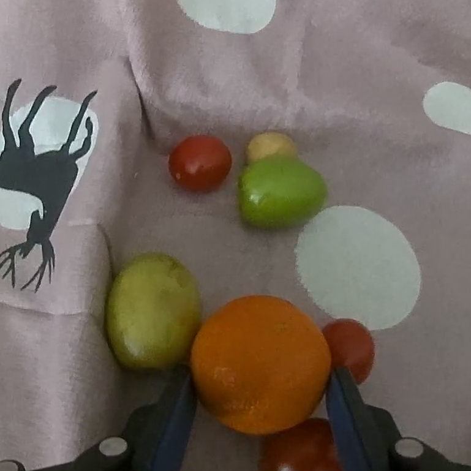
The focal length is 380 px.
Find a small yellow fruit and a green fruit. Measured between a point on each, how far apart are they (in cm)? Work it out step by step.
Small yellow fruit: pixel (270, 146), depth ≈ 17.3 cm
Green fruit: pixel (279, 192), depth ≈ 15.7 cm
Offset across the image ≈ 2.7 cm
Depth offset = 17.3 − 15.7 = 1.6 cm
Total distance = √(offset across the image² + depth offset²) = √(2.7² + 1.6²) = 3.1 cm
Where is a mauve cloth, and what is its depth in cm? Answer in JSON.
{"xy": [325, 65], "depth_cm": 19.9}
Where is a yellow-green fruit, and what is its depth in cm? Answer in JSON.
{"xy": [154, 310], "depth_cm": 11.6}
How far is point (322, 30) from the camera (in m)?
0.204
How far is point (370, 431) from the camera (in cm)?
8.4
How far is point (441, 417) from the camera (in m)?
0.150
